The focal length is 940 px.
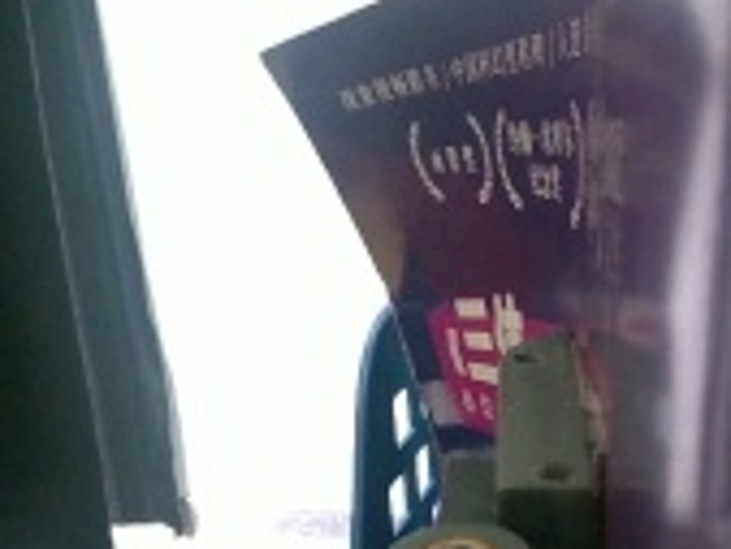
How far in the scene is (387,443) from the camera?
0.21 meters

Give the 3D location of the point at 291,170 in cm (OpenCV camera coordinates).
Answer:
(-12.0, -18.1, 173.9)

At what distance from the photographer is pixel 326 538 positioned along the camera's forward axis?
1.87m

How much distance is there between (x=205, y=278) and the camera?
183.9cm

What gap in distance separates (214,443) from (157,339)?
231 mm

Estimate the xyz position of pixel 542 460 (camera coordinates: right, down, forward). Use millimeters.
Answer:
(16, 17, 84)

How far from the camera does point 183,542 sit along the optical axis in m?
1.95

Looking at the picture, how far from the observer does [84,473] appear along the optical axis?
144.0cm

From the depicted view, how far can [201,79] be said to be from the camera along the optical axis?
5.768ft

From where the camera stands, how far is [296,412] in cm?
184.3

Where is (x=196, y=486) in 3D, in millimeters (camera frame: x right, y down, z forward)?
(-330, 431, 1960)

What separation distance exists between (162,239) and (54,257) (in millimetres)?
488

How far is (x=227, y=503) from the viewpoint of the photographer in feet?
6.38

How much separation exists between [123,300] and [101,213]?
0.16 meters

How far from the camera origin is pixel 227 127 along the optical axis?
1.76m

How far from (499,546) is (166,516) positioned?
6.424ft
